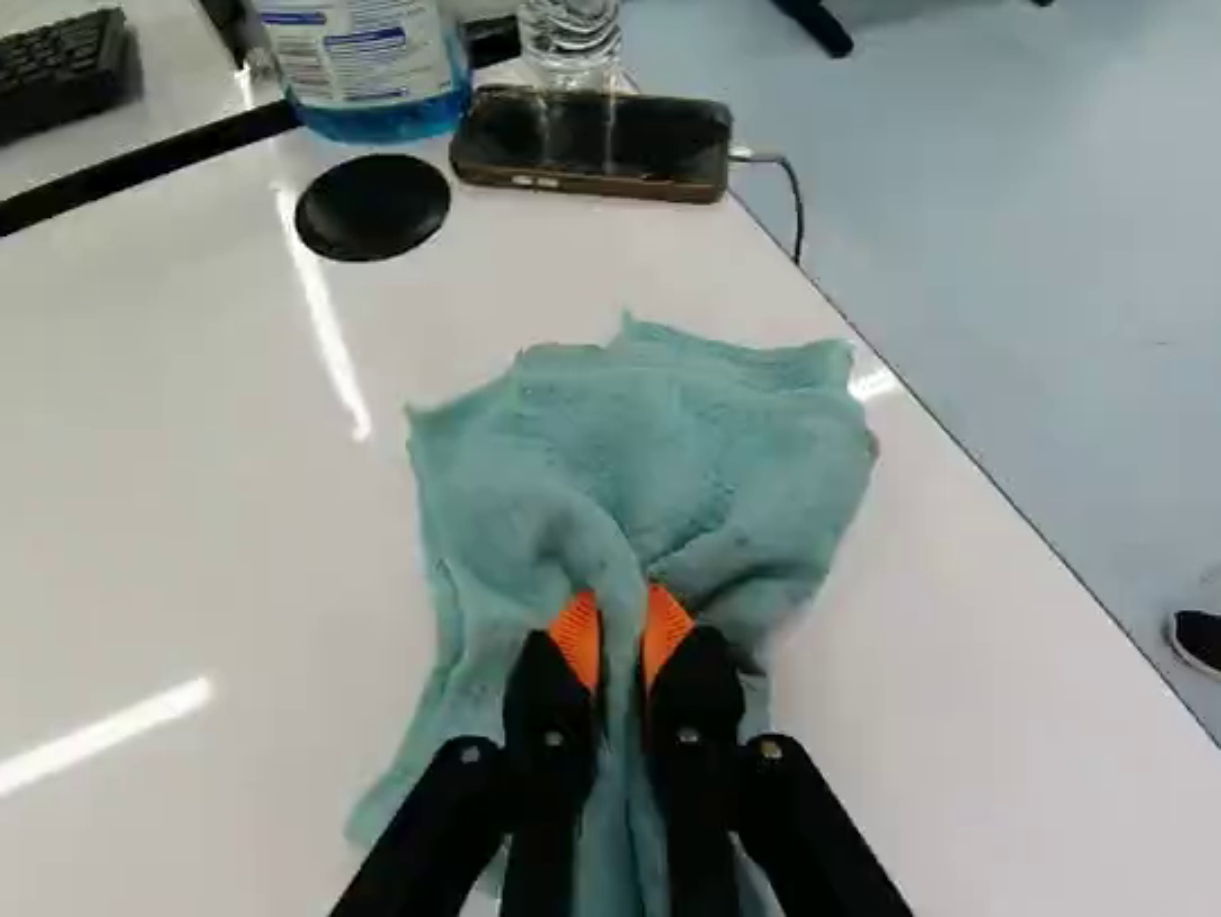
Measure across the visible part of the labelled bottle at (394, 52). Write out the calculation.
Physical size ≈ 10.2 cm
Endpoints: (273, 52), (462, 52)
Size in the image = 462 - 273 = 189 px
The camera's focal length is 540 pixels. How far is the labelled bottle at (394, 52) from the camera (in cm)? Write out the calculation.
Depth = focal length * physical size / size in the image = 540 * 10.2 / 189 = 29.1 cm
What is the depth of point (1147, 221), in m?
1.42
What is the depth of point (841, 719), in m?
0.20
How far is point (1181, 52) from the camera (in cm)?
174.2
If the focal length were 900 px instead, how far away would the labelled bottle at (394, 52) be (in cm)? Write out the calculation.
Depth = focal length * physical size / size in the image = 900 * 10.2 / 189 = 48.6 cm
